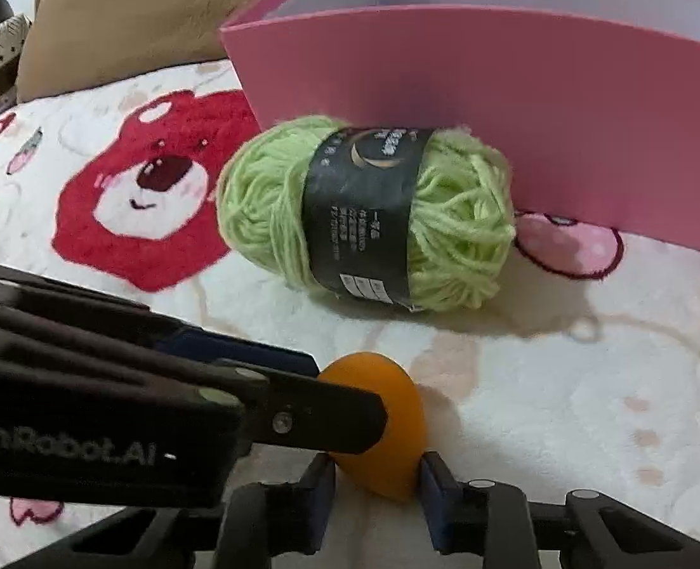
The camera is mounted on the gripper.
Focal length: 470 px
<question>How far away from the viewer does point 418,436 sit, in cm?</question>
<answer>Around 14.2 centimetres.</answer>
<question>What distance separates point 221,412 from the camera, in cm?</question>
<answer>It's about 7.3 centimetres away.</answer>
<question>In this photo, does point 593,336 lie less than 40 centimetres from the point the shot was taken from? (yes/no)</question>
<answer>yes</answer>
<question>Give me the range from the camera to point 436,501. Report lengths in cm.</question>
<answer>10.3 centimetres from the camera.</answer>
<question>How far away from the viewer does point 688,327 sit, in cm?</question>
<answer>16.8 centimetres.</answer>
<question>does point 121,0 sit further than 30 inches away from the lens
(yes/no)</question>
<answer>no</answer>
